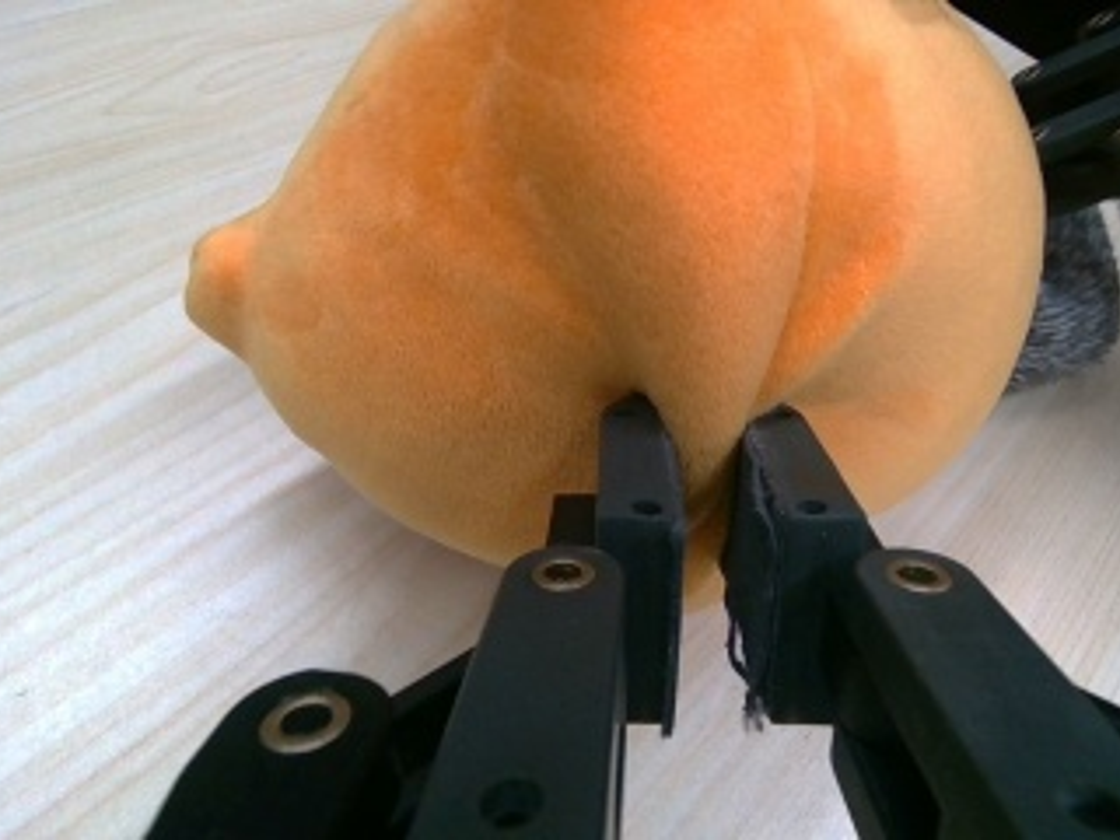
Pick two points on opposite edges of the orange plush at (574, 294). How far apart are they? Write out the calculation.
True span ≈ 13.0 cm
Endpoints: (190, 294), (1034, 294)
Apparent span = 1034 − 190 = 844 px
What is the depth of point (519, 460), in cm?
10.1
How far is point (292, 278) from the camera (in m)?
0.100
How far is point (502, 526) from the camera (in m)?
0.110
